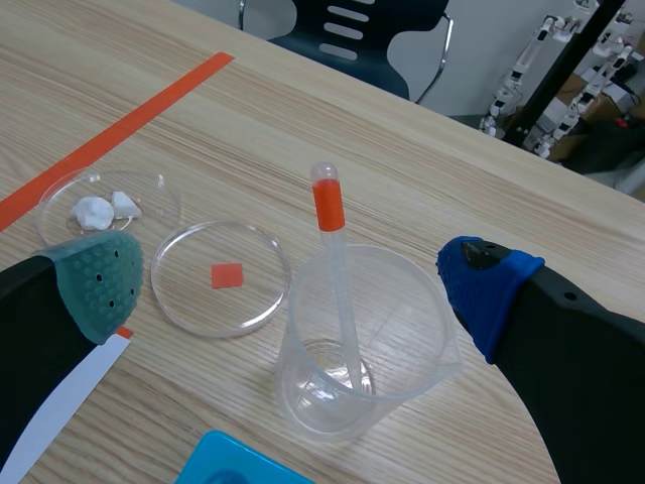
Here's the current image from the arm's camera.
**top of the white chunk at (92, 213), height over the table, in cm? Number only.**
1.7

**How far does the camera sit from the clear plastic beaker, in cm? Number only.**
21.7

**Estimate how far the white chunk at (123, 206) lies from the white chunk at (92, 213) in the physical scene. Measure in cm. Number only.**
2.0

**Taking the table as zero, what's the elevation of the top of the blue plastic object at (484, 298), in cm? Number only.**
18.3

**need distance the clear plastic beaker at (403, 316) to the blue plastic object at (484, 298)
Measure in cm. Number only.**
12.3

